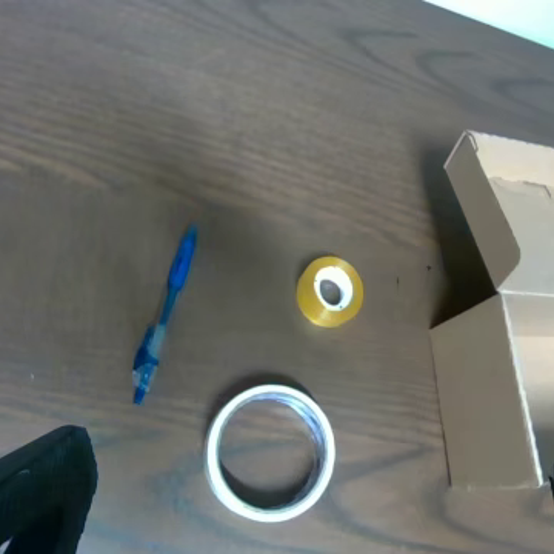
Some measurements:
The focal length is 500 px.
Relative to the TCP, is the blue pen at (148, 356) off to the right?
no

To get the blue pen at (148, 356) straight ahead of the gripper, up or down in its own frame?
down

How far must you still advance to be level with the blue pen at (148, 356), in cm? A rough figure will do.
22 cm

